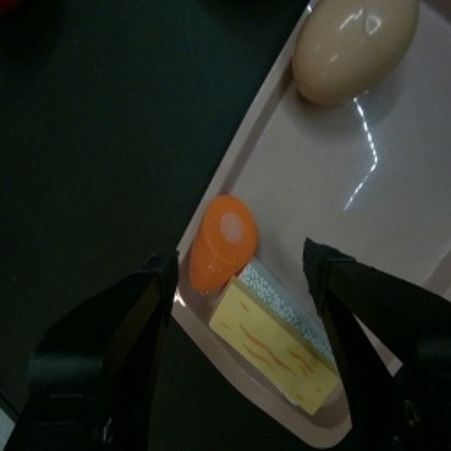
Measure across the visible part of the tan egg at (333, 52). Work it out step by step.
True size ≈ 5.8 cm
Edges: (293, 52), (404, 52)
Apparent size = 404 - 293 = 111 px
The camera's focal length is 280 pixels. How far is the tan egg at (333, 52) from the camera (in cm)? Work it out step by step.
Depth = focal length * true size / apparent size = 280 * 5.8 / 111 = 14.6 cm
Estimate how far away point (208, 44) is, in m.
0.195
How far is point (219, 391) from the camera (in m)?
0.221
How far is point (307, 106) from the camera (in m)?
0.189
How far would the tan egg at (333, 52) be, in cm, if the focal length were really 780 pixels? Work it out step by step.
Depth = focal length * true size / apparent size = 780 * 5.8 / 111 = 40.8 cm
